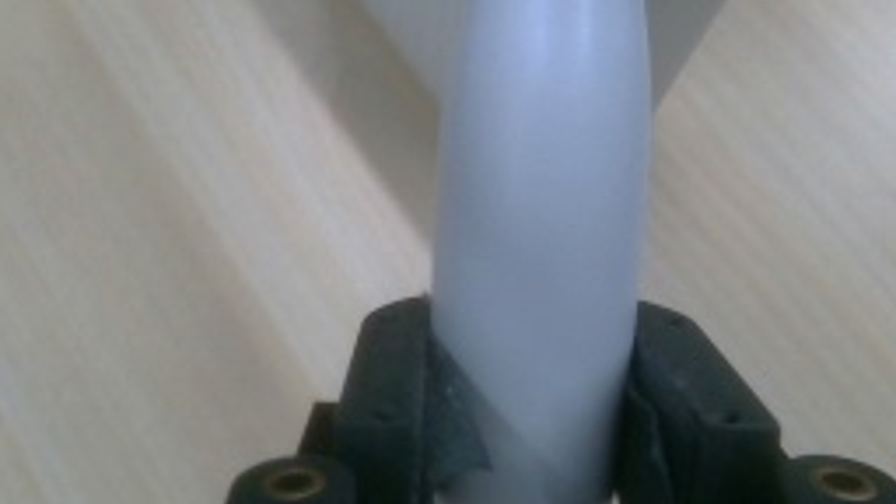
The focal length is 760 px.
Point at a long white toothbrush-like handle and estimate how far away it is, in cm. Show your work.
Position in the image: (533, 239)
Opposite edges: (431, 302), (634, 314)
Size in pixels = sqrt((634 - 431)**2 + (314 - 302)**2) = 203 px
Physical size ~ 2.4 cm
Depth = focal length * physical size / size in pixels = 760 * 2.4 / 203 = 9.0 cm
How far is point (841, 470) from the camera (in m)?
0.07
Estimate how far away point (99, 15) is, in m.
0.27
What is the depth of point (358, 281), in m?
0.25
